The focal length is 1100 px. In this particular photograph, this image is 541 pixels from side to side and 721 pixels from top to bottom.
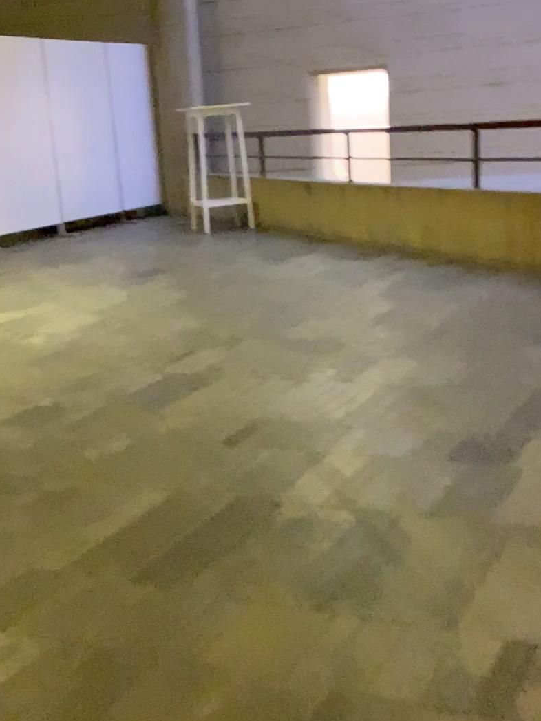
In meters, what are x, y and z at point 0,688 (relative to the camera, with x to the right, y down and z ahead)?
(-0.53, 0.64, 2.14)

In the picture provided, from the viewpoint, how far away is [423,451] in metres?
3.42

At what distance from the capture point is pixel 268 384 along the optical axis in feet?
14.2

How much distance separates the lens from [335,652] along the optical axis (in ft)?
7.22

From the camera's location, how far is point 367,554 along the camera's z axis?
8.80ft

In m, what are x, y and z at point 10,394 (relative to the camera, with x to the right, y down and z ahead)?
(-1.06, 0.14, 4.47)

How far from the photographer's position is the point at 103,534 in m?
2.93

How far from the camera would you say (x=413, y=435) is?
11.7 ft

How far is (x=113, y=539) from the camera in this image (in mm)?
2889

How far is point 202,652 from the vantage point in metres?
2.24

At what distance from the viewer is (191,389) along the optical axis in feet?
14.2
